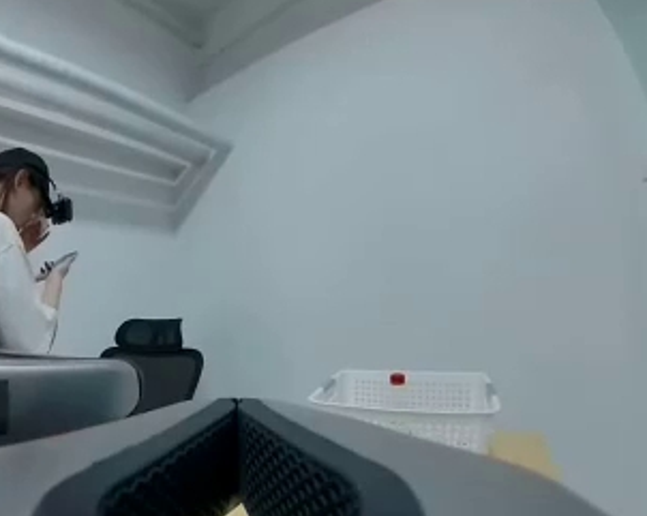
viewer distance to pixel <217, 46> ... 1.92 m.
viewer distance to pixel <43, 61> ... 0.76 m.
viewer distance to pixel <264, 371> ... 1.54 m.
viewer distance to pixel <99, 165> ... 1.41 m.
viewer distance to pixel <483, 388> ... 0.70 m.
